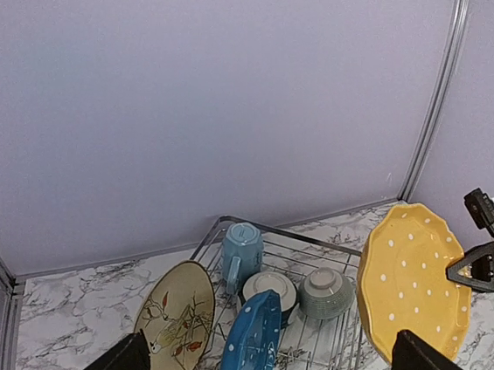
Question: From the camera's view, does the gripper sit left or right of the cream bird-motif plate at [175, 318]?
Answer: Right.

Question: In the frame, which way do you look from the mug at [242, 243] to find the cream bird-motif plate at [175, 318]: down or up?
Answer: Down.

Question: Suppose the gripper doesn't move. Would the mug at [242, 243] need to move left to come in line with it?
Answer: No.

